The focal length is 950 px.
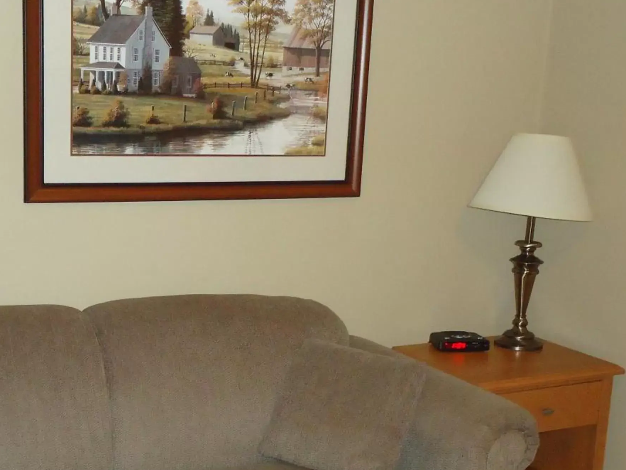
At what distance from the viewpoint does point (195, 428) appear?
2.69 meters

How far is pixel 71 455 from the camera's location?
2515 mm

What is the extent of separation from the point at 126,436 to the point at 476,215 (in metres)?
1.68

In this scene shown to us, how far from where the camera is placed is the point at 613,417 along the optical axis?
11.3 feet

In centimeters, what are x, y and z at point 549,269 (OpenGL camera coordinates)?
(90, -14, -373)

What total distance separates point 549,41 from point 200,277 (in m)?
1.64

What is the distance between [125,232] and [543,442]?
5.71 feet

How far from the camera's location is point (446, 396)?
8.96 feet

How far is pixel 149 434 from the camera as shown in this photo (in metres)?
2.64

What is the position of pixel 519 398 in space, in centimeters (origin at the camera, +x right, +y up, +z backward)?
(67, -53, -313)

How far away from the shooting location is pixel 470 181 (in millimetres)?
3643

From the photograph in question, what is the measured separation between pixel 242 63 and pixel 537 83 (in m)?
1.26

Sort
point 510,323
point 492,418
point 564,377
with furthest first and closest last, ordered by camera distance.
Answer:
1. point 510,323
2. point 564,377
3. point 492,418

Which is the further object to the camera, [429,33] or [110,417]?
[429,33]

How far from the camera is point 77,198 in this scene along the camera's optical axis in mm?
2852

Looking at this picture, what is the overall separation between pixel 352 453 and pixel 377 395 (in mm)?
186

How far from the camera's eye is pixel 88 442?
8.36ft

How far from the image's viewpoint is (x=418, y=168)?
3.52m

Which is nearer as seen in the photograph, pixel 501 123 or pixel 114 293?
pixel 114 293

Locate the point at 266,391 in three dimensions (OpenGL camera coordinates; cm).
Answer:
(-14, -47, -283)

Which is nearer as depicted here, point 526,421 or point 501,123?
point 526,421

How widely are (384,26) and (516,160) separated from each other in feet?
2.11

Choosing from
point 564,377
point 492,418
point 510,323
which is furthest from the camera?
point 510,323
